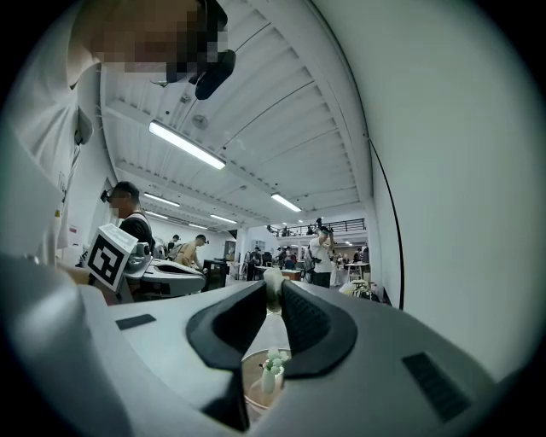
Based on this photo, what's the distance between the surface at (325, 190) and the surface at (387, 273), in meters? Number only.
2.35
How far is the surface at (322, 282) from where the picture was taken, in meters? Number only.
1.88
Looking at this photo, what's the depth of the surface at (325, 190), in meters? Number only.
3.18
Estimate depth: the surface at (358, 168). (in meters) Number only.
1.81
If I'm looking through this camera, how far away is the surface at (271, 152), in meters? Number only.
2.06
